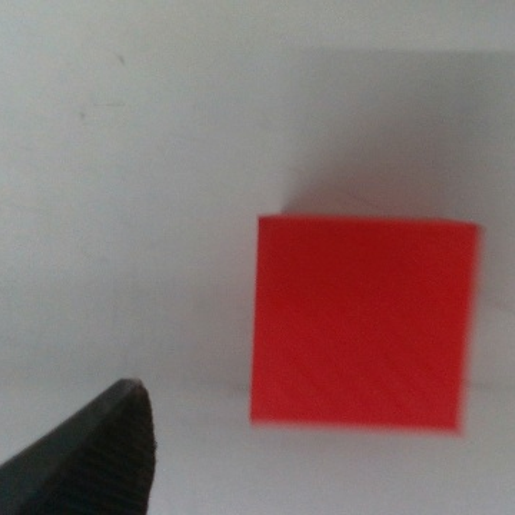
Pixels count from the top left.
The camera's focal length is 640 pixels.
how much further forward from the jaw tips to the red cube
Options: 31 mm | 16 mm | 9 mm | 58 mm
31 mm
Tell me whether the hand should shift up or down, as the wrist camera sees it, to point at the red cube.
Options: down | up
up
Sideways distance, fingertips to the red cube (mm)?
Right: 6 mm.
